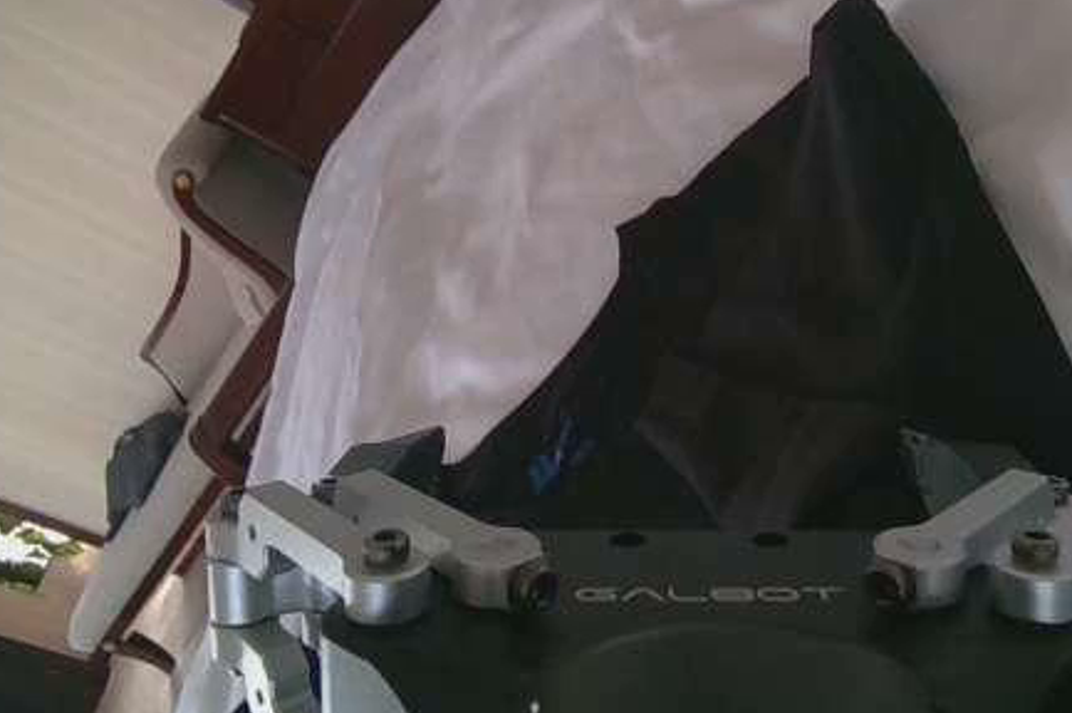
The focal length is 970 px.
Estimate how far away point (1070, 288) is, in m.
0.247
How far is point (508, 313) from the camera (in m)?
0.529
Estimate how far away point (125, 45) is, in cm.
323.4
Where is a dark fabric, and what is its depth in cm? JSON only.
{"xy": [139, 451], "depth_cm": 338.4}
